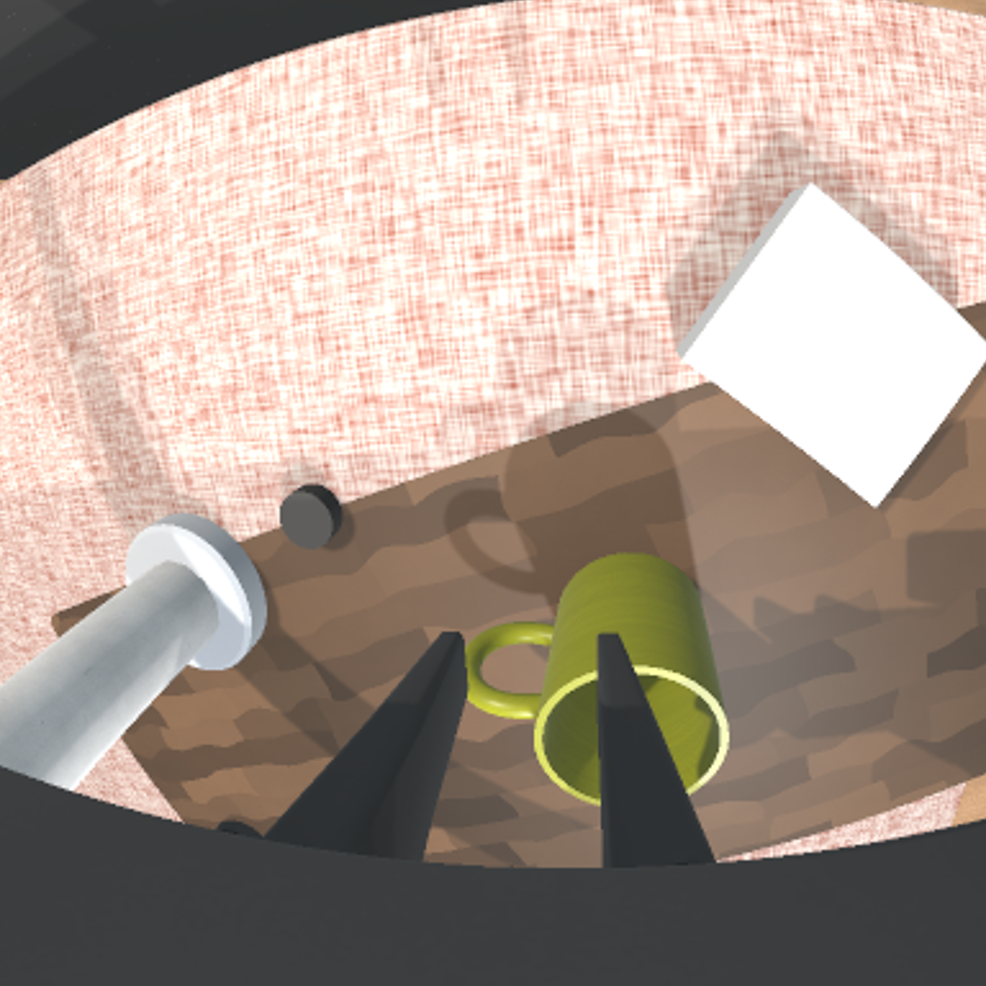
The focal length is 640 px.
**Question:** Give the horizontal offset in the image from the fingertips to the cap near <311, 517>. A rough figure will do.
**Answer:** 5 in to the left to line up with the cap near <311, 517>.

**Question:** Wrist camera view: which way, up or down, to aim the gripper at the box near <835, 342>?
**Answer:** Nudge it up.

**Question:** Which horizontal and vertical shift centers the end effector on point <527, 114>? A rough figure will do.
**Answer:** Approximately 1 in to the left and 6 in up.

**Question:** sideways move needed to align with the box near <835, 342>? A rough figure will do.
**Answer:** That's 4 in to the right.

